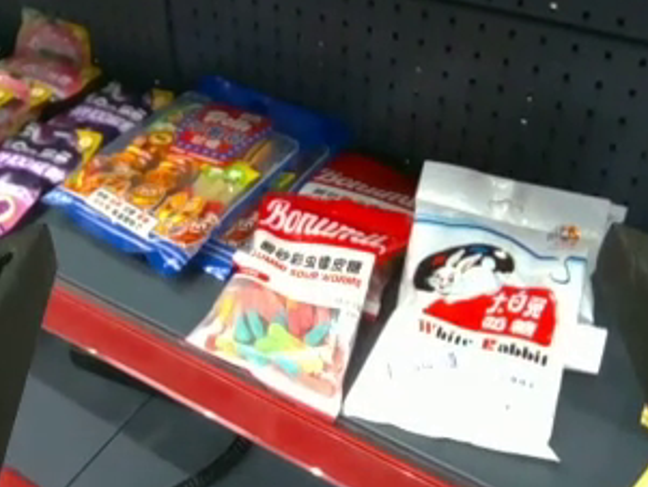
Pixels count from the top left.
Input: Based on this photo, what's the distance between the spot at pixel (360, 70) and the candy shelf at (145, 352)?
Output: around 0.317m
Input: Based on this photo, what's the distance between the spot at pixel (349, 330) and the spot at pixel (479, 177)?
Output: around 0.159m
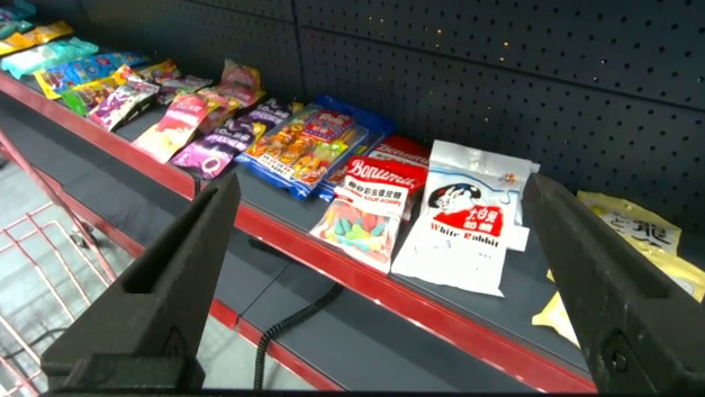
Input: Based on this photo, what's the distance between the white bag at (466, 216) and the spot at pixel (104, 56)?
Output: around 0.968m
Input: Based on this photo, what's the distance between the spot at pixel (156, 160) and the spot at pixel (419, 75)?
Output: around 0.477m
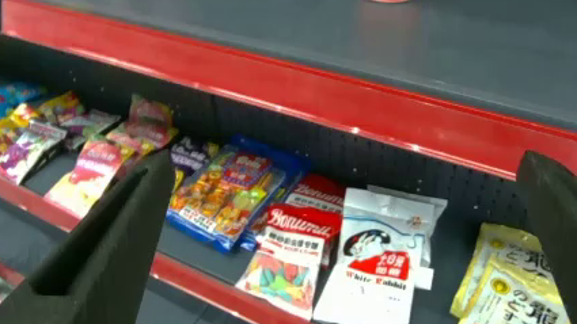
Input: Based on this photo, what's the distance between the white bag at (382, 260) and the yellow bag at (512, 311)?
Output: around 0.185m
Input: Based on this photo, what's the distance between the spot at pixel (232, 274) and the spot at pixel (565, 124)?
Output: around 0.522m
